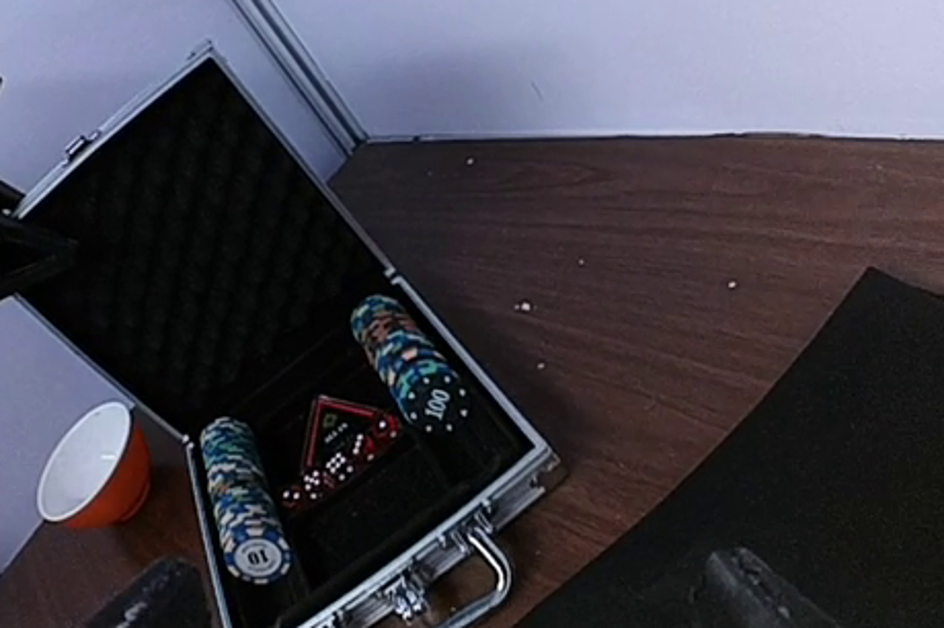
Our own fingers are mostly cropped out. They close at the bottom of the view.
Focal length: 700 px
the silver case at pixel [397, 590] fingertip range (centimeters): 26
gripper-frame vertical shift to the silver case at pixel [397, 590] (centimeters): 21 down
